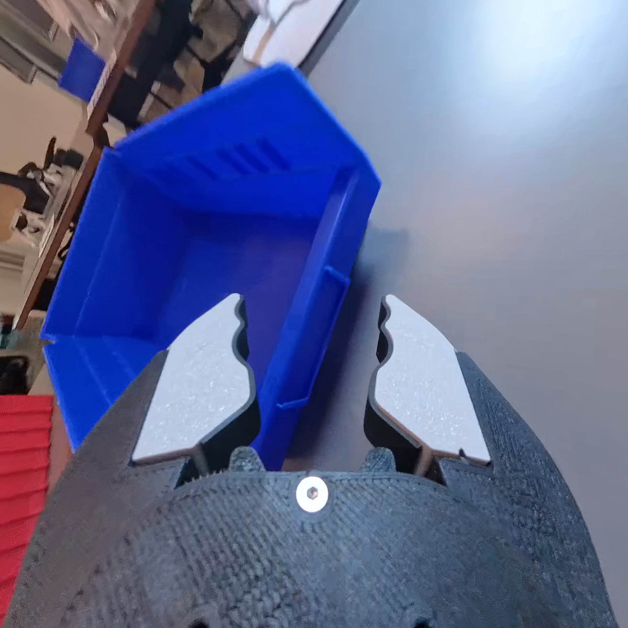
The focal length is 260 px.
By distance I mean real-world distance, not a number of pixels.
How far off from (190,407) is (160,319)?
1.048ft

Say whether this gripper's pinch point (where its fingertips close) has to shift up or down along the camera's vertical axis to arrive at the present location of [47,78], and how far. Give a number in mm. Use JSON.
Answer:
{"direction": "up", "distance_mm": 2540}

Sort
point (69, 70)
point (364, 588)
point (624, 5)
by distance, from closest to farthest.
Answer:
1. point (364, 588)
2. point (624, 5)
3. point (69, 70)

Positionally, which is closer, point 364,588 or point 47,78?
point 364,588

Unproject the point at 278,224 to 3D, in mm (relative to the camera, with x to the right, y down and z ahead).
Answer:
(-33, -83, 244)

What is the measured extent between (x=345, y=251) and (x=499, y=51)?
0.504ft

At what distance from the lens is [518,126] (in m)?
0.143

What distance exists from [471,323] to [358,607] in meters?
0.130

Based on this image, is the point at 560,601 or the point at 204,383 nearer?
the point at 560,601

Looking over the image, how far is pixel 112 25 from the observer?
119.7 centimetres

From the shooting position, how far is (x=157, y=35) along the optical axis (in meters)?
1.114

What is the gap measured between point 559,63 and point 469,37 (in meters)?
0.066

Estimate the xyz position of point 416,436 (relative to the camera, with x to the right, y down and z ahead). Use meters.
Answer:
(0.025, 0.030, 0.064)

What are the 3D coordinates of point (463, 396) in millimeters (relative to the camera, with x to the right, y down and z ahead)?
(42, 23, 74)

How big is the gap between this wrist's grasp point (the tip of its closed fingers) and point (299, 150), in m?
0.084

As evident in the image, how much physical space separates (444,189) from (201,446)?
0.590 feet

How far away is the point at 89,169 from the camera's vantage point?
119.0 centimetres

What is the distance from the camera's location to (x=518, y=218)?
0.134 metres

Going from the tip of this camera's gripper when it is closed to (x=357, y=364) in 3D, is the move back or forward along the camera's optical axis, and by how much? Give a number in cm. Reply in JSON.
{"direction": "forward", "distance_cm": 2.5}

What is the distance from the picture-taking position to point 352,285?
0.605ft

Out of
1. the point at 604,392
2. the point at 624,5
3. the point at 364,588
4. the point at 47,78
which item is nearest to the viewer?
the point at 364,588

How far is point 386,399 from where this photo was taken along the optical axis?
73mm

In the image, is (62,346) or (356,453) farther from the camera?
(62,346)

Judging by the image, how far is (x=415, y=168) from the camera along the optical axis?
0.175 metres

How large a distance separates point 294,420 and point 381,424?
0.097m

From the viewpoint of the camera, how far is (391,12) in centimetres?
21.8

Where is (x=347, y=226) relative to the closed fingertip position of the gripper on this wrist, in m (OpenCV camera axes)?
(0.019, -0.040, 0.001)
